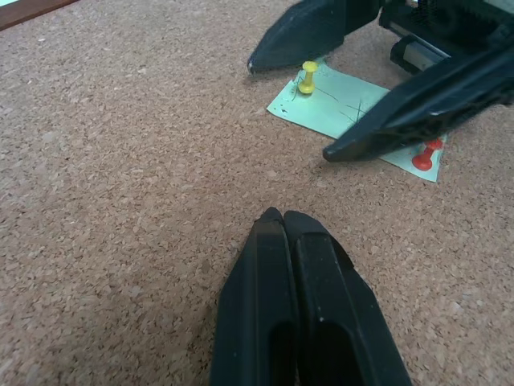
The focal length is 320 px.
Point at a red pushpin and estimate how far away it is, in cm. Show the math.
Location: (422, 161)
Opposite edges: (418, 168), (441, 140)
Apparent size = sqrt((441 - 418)**2 + (168 - 140)**2) = 36 px
Actual size ~ 1.4 cm
Depth = focal length * actual size / apparent size = 320 * 1.4 / 36 = 12.4 cm
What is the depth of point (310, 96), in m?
0.149
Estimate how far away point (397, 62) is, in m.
0.161
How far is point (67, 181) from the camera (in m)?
0.110
